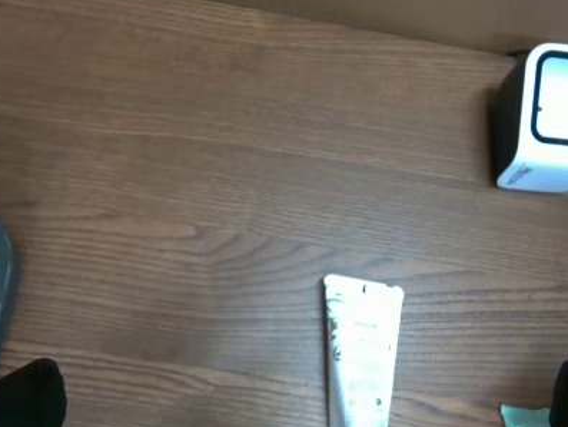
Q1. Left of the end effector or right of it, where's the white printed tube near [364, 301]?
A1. right

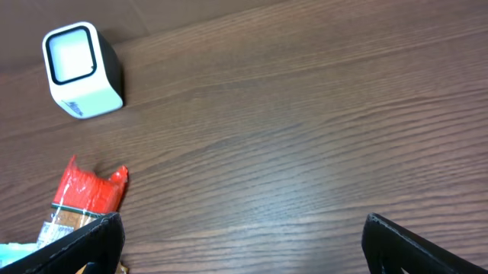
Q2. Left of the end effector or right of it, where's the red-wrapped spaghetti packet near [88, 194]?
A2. left

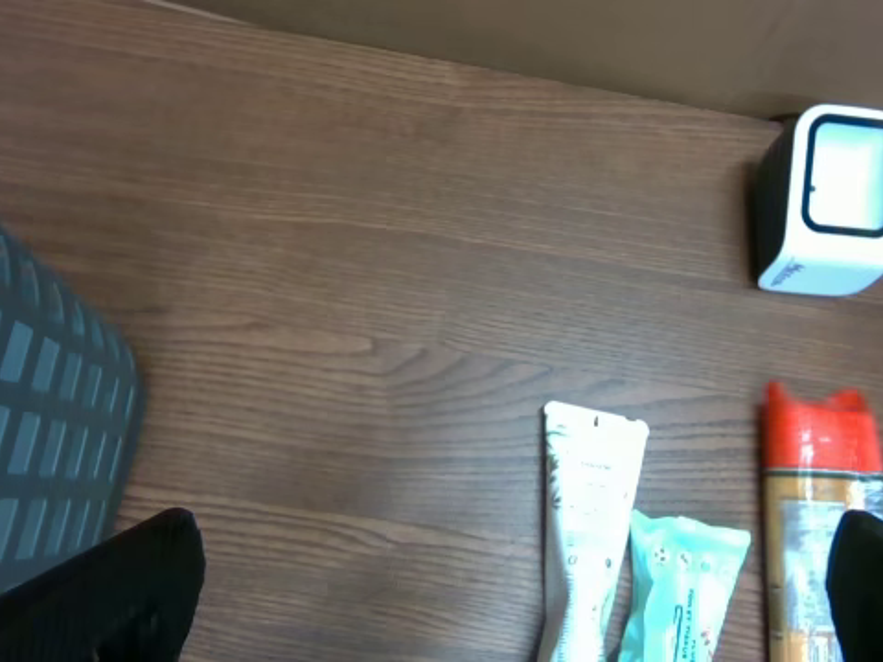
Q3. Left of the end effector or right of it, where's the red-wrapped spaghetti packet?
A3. right

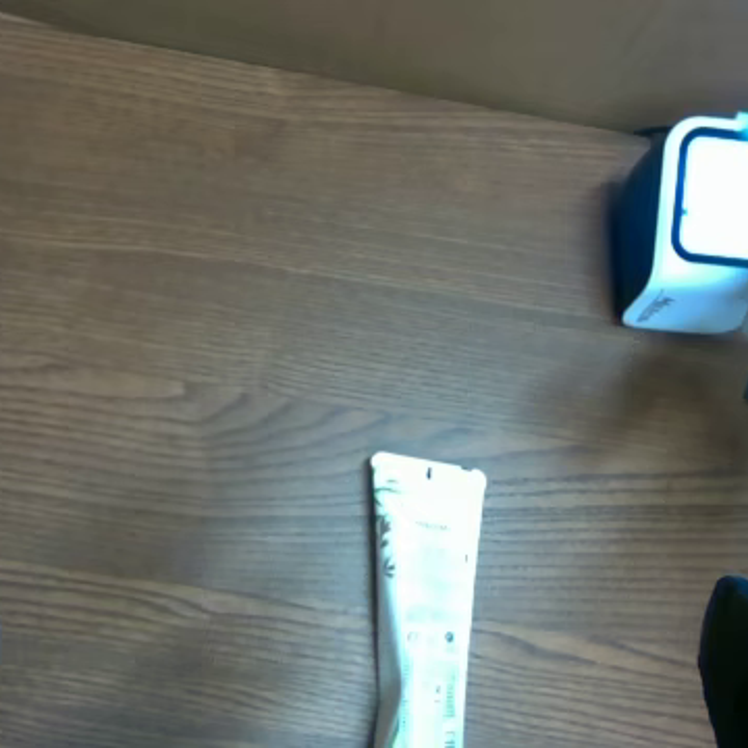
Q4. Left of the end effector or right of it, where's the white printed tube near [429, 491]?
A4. right

